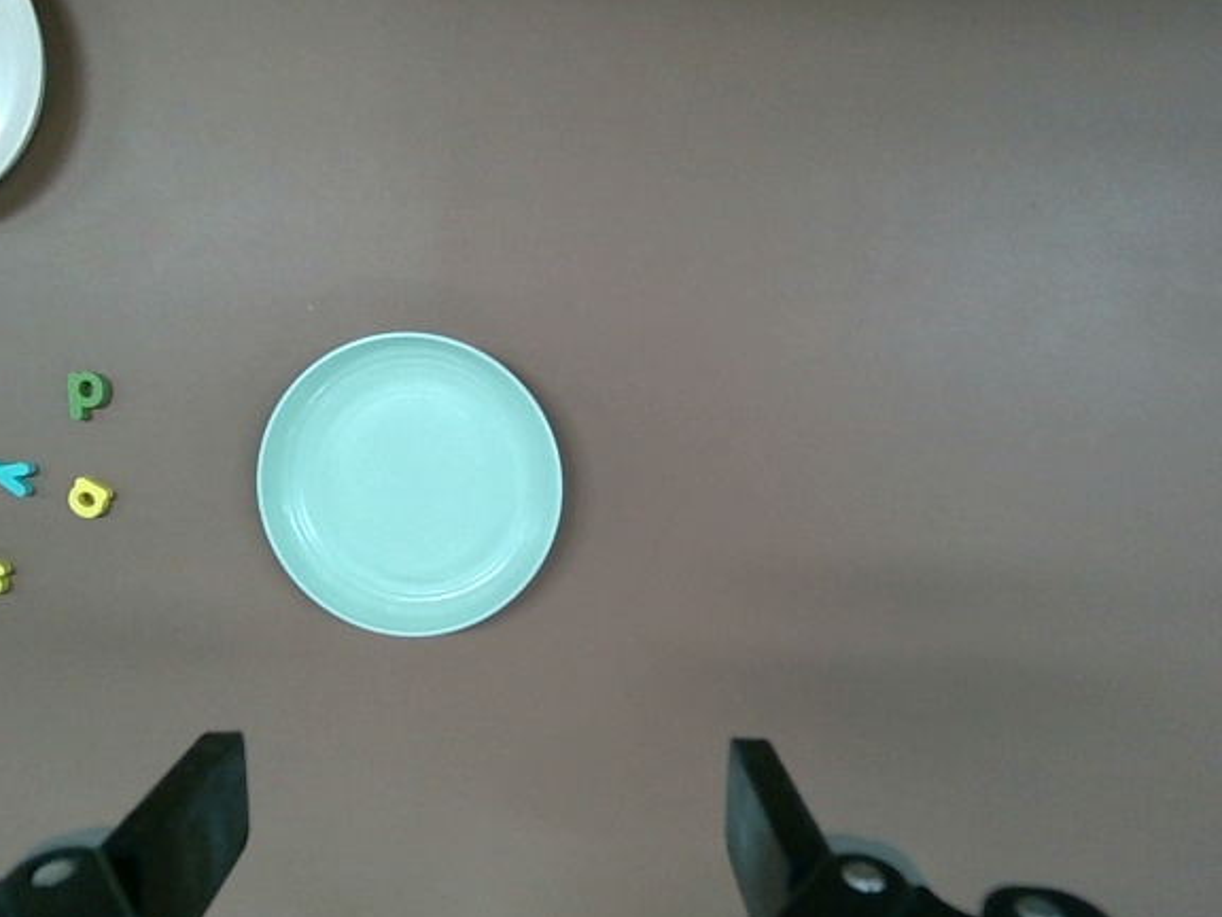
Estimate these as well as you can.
Question: Give your best guess for how wide the plate @ 408,476 is. Use inches. No need to be exact. Number only.
Answer: 8

